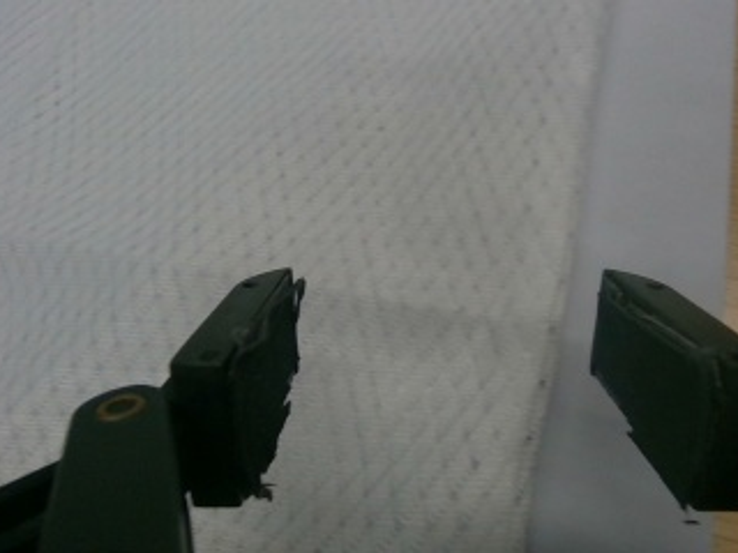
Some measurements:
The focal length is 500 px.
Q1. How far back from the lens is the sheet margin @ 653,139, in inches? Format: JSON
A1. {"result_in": 5.6}

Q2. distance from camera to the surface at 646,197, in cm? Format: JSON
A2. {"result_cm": 13.6}

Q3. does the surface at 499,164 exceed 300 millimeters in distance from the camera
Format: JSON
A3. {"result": false}

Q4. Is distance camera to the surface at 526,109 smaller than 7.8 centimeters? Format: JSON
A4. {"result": false}

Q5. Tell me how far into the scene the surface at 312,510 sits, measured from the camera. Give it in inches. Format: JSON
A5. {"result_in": 5.0}

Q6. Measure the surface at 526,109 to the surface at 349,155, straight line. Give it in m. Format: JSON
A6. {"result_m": 0.057}

